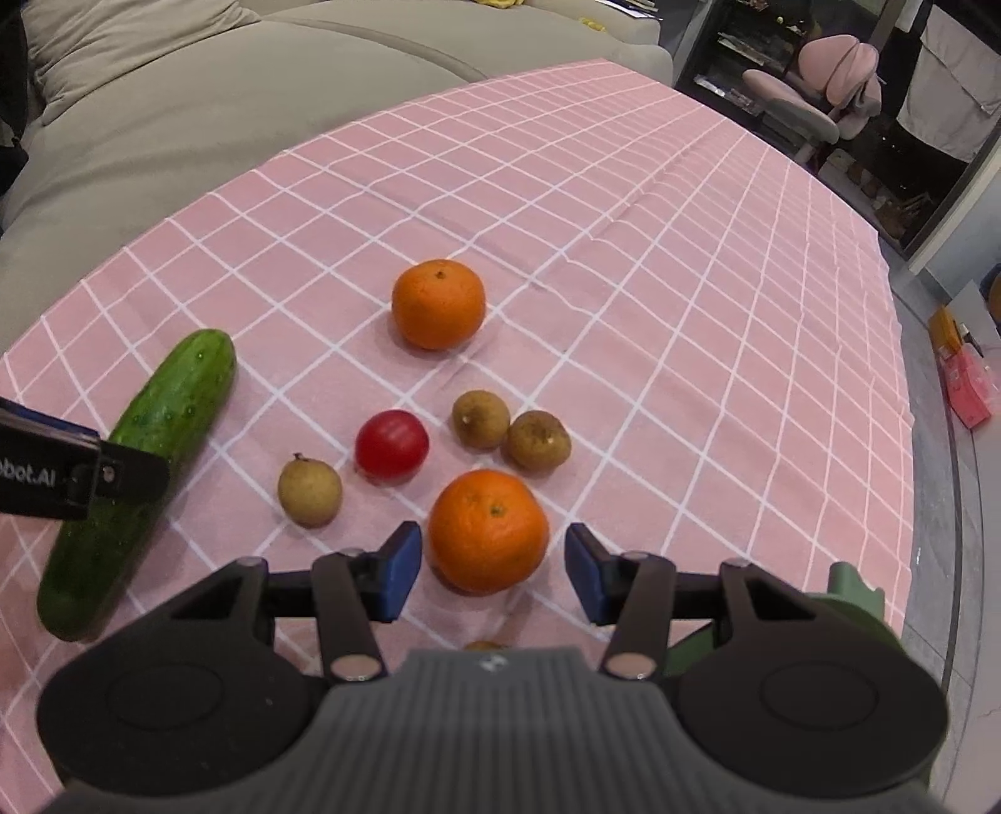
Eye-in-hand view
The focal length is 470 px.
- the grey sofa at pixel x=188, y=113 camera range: 0.336m
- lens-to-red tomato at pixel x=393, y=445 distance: 0.183m
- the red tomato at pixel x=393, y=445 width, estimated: 0.033m
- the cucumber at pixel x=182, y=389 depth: 0.163m
